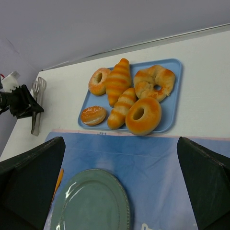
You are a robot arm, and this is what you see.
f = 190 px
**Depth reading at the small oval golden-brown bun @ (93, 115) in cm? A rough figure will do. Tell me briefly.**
The camera is separated from the small oval golden-brown bun @ (93, 115) by 54cm.

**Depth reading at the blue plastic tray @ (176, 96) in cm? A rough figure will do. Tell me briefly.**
The camera is separated from the blue plastic tray @ (176, 96) by 46cm.

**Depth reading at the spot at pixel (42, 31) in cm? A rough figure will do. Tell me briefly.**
The camera is separated from the spot at pixel (42, 31) by 70cm.

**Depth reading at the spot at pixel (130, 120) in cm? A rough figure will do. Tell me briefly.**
The camera is separated from the spot at pixel (130, 120) by 45cm.

